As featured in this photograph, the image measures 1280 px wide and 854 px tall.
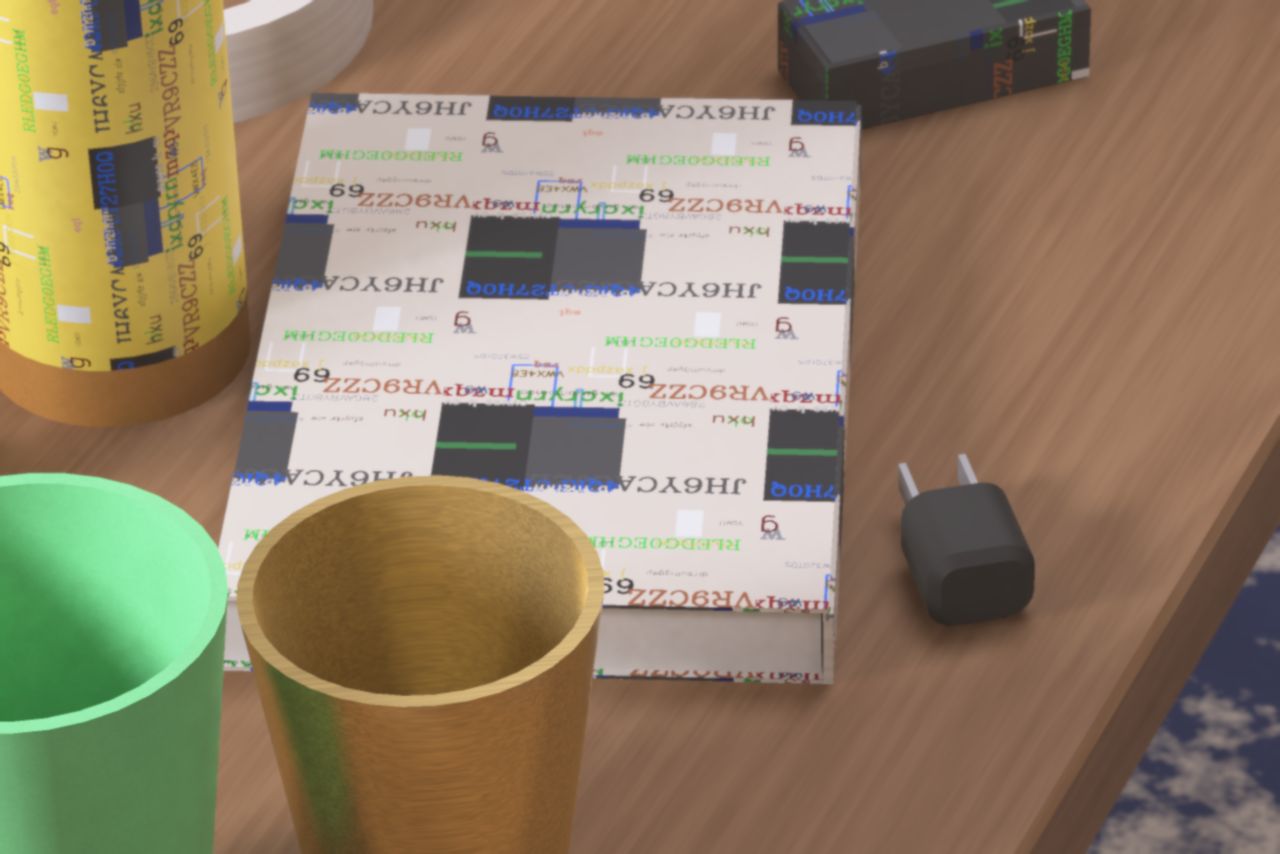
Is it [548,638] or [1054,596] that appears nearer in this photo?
[548,638]

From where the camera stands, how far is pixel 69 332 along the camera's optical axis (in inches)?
43.86

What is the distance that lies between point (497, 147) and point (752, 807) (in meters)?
0.21

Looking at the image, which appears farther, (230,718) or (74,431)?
(74,431)

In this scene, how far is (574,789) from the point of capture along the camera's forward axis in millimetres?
980

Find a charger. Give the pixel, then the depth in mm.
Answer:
(965,549), 1058 mm

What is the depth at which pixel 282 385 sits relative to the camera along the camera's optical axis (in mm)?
1106

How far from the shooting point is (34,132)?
1084 mm

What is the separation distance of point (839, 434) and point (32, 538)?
199 millimetres

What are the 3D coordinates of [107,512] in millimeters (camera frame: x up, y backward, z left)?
(-15, -957, 96)

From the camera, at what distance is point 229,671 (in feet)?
3.48

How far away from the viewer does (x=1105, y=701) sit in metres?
1.05

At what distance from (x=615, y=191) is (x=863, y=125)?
77mm

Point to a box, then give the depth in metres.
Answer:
[928, 51], 1.205 metres

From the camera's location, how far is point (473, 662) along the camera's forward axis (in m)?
1.00

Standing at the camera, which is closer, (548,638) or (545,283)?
(548,638)

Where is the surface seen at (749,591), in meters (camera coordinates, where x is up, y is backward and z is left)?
(-0.033, -1.048, -0.022)

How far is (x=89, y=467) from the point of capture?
3.665 ft

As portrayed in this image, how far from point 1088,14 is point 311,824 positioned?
1.110 feet
